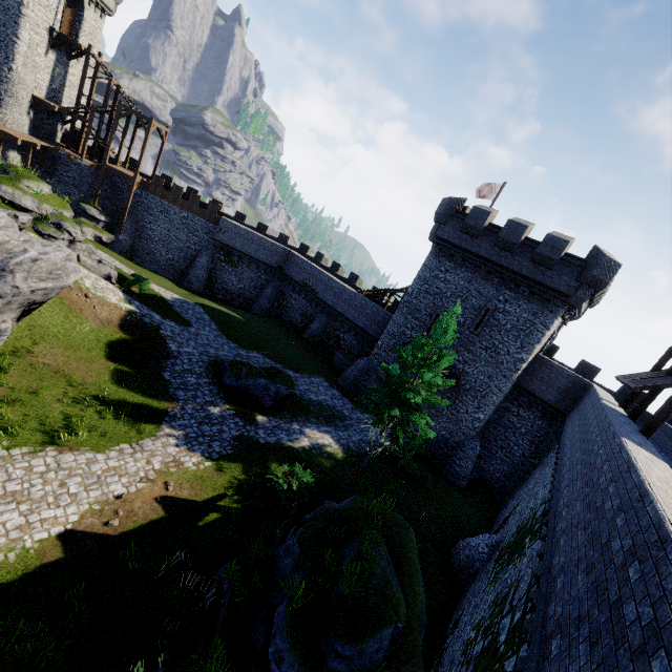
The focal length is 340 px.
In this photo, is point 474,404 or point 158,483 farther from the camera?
point 474,404

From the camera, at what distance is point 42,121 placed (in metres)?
33.0

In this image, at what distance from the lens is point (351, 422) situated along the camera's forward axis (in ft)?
78.9

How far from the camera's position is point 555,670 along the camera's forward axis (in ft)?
13.3

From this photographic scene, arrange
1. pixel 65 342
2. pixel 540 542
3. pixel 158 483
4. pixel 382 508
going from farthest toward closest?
pixel 65 342 > pixel 382 508 > pixel 158 483 > pixel 540 542

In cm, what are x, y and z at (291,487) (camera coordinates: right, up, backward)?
(-193, -657, -1455)

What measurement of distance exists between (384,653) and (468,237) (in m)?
22.7

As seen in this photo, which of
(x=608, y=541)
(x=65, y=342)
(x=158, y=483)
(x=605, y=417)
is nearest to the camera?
(x=608, y=541)

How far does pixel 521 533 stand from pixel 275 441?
11806 mm

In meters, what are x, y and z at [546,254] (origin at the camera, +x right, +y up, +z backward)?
(12.80, 4.95, -20.42)

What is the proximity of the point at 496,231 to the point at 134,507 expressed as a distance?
24505 millimetres

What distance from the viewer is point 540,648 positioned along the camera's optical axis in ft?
15.4

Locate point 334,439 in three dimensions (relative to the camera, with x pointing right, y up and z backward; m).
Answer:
(-0.10, -6.45, -20.97)

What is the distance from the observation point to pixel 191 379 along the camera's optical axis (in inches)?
759

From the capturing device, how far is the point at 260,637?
352 inches

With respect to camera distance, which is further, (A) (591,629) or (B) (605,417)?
(B) (605,417)

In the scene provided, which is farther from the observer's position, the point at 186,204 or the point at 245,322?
the point at 186,204

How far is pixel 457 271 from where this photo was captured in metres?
24.5

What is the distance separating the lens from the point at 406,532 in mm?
13656

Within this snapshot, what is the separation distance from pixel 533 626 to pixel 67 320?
20.9 metres

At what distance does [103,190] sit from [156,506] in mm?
36025

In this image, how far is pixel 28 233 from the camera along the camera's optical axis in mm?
18141

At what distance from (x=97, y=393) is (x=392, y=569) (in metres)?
14.3
